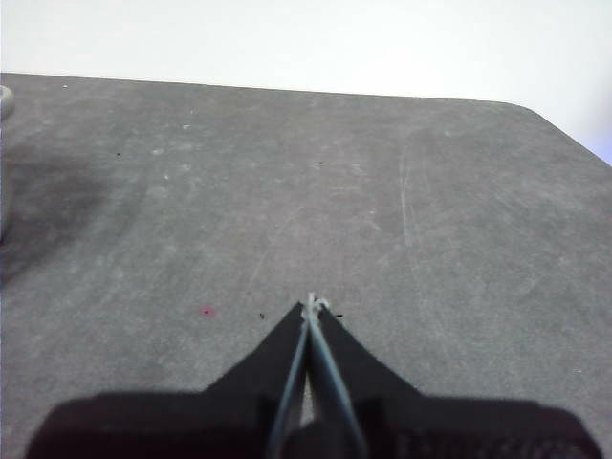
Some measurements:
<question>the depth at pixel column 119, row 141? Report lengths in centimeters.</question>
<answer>50.3</answer>
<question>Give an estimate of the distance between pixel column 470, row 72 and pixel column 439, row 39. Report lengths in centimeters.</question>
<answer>7.8</answer>
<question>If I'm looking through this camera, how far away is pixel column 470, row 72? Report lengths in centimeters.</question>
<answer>70.7</answer>
